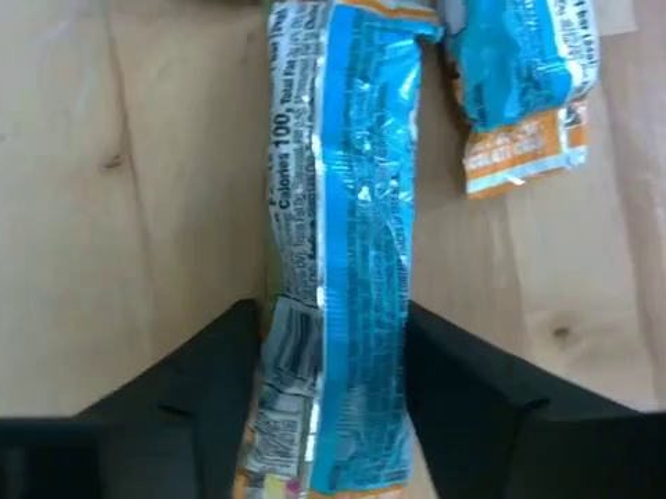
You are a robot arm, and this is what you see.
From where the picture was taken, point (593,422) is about 5.0cm away.
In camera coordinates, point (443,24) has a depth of 10.6cm.
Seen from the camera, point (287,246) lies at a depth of 8.8cm.
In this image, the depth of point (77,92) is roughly 9.3cm.
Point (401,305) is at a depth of 9.0cm.
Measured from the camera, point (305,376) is 8.8cm away.
